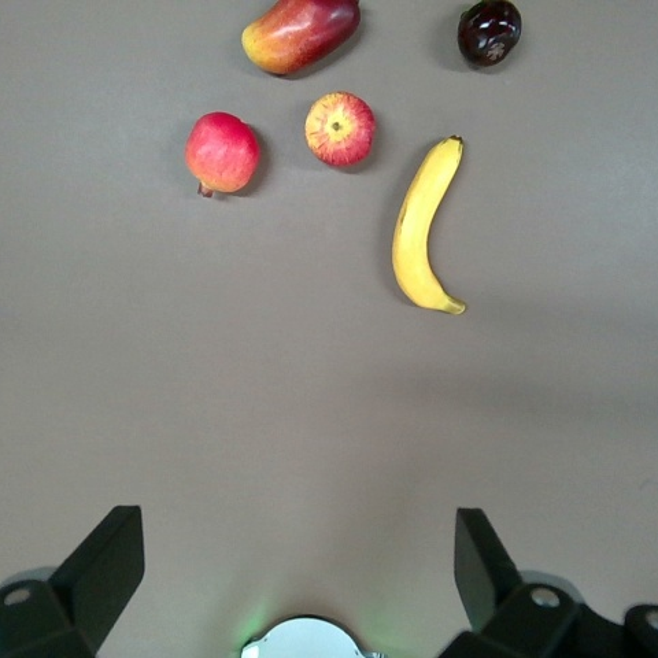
**Question:** Tool tip moves 0.62 m along its heading. Still short of the apple at 340,130 afterwards? True or false?
**Answer:** False

**Question:** Lateral offset direction of the apple at 340,130 relative to the TCP: left or right?
**Answer:** Right

